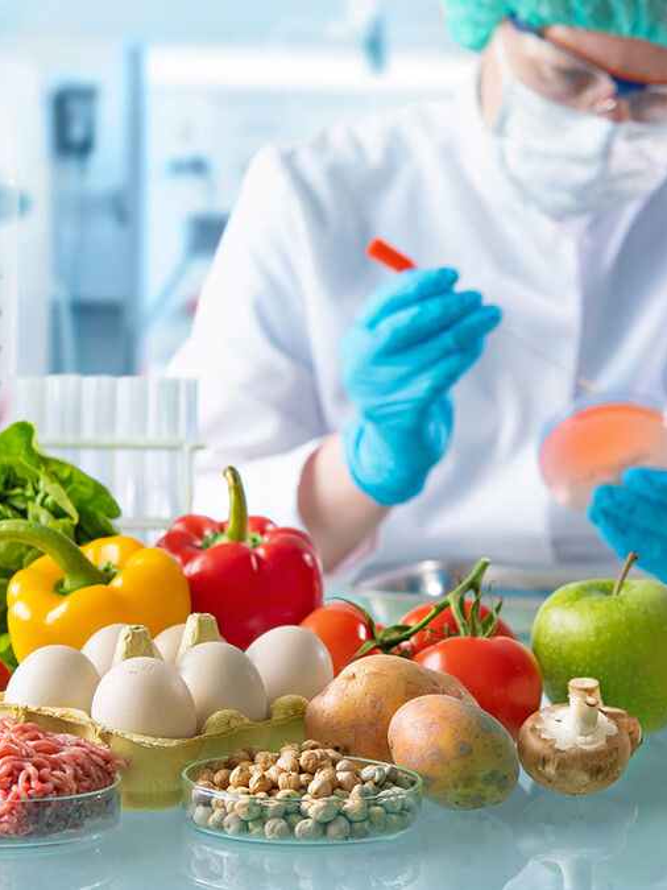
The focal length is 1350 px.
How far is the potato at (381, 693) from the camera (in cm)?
76.7
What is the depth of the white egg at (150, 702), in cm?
72.7
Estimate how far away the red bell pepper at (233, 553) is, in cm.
101.9
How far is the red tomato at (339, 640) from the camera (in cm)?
93.1
